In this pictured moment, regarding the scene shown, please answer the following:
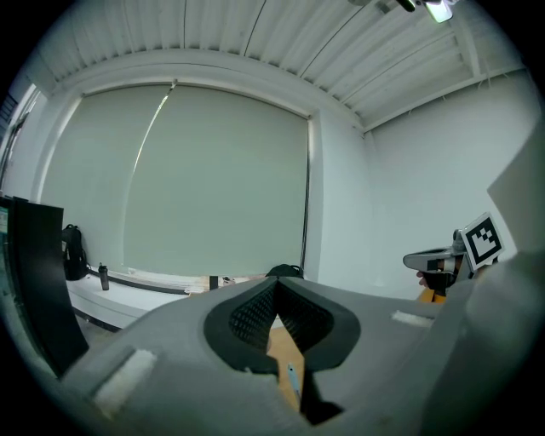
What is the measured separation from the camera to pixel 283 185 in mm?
1277

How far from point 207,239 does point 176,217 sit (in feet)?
1.012

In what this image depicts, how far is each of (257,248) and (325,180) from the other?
0.930m

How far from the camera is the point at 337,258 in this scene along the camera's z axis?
122.6cm

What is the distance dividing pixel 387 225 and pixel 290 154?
1.538 metres

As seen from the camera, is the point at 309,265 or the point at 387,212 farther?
the point at 387,212

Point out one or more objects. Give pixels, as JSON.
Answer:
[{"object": "broom handle", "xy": [291, 375]}]

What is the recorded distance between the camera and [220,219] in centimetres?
102.7

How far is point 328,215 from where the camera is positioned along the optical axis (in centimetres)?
119.8

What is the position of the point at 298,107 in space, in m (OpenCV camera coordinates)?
(0.298, -1.365, 1.329)

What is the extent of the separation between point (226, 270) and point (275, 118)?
166.6 cm

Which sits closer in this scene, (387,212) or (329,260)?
(329,260)

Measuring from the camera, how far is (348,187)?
1359 millimetres

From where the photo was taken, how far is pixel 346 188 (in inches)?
52.68

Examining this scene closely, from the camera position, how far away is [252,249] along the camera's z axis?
3.695 ft

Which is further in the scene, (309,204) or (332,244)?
(309,204)

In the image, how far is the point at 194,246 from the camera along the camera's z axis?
3.062ft

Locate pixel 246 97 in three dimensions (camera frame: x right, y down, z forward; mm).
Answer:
(-323, -1353, 1145)
